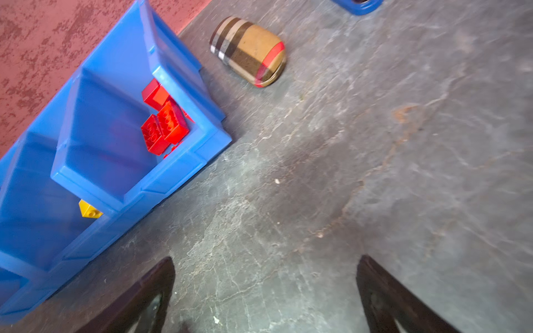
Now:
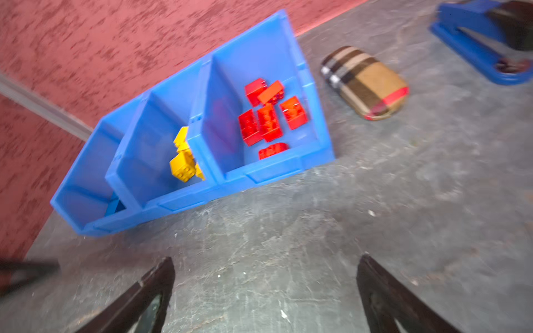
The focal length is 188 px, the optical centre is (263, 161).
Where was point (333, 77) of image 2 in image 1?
[220, 54]
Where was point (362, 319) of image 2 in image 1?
[283, 292]
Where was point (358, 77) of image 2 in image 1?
[239, 46]
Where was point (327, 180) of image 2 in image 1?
[236, 162]
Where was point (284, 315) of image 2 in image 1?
[217, 321]
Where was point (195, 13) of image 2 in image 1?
[61, 25]
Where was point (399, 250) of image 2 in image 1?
[304, 209]
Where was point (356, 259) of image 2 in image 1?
[270, 234]
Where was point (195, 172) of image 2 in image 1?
hidden
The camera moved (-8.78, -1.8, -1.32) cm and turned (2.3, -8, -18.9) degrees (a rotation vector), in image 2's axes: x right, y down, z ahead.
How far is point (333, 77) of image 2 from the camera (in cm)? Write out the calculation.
Same point in image 1: (220, 54)
Lens distortion: small, but non-square pixels can throw off triangulation
Depth ~ 29.9 cm
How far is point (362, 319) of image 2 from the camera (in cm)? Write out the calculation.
Same point in image 1: (283, 292)
Lens distortion: small, but non-square pixels can throw off triangulation
Depth ~ 17.0 cm
